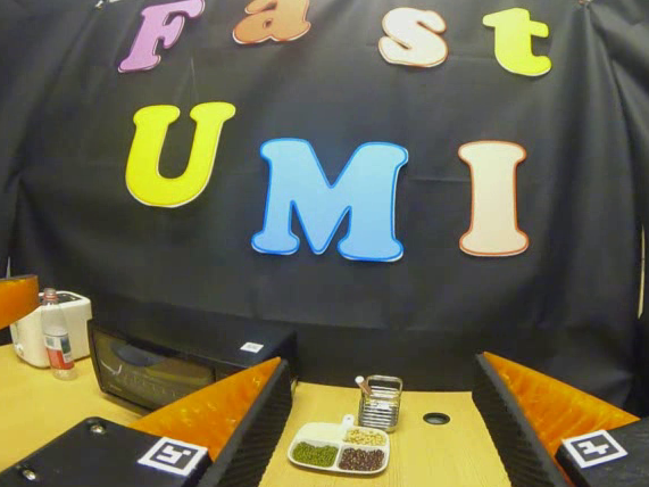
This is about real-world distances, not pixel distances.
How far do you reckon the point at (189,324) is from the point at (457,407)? 558 millimeters
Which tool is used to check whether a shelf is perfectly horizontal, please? A spirit level
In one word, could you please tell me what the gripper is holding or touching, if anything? Nothing
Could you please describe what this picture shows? A robot gripper with orange fingers faces a wooden table holding a divided dish of beans, a glass container, a bottle and some appliances, with colourful letters on a black backdrop behind.
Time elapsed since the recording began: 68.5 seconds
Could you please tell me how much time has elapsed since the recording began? 68.5 seconds have elapsed since the recording began.
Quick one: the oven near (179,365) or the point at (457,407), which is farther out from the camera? the point at (457,407)
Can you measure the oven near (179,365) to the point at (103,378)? 206 millimeters
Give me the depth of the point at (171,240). 805 millimeters
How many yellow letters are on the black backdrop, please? Two letters
